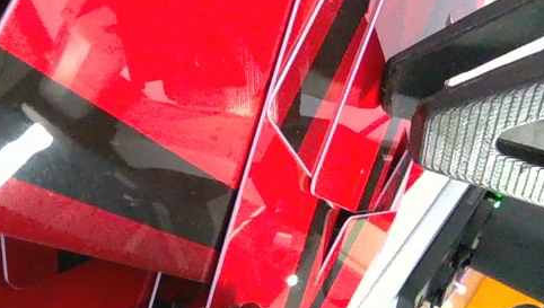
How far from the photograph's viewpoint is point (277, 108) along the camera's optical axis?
0.299 feet

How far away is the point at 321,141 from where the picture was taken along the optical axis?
112 millimetres

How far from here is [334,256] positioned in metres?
0.144

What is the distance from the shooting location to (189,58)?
68 millimetres

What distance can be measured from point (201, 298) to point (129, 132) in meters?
0.043

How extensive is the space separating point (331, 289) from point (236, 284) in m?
0.057

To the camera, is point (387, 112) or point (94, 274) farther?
point (387, 112)

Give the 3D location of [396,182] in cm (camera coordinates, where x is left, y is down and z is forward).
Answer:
(-4.3, 1.0, 18.0)

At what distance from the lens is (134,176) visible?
0.221 ft

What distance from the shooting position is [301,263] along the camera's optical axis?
0.125 m

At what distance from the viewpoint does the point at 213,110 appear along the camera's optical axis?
0.251ft

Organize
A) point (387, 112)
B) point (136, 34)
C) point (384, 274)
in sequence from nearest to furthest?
point (136, 34) → point (387, 112) → point (384, 274)

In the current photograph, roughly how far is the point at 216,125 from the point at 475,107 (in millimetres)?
54

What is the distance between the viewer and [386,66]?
128 mm

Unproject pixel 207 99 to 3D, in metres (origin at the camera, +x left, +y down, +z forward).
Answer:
(0.010, -0.008, 0.074)

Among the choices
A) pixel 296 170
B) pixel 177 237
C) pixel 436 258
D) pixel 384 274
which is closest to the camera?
pixel 177 237

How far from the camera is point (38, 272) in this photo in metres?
0.063

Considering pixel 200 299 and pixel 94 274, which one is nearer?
pixel 94 274

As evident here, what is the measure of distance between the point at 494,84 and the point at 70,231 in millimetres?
84

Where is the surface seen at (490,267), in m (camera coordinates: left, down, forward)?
(-0.146, 0.078, 0.357)

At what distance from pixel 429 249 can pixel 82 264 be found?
11.40 inches

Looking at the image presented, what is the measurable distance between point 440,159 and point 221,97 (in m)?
0.055

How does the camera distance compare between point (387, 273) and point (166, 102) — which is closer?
point (166, 102)
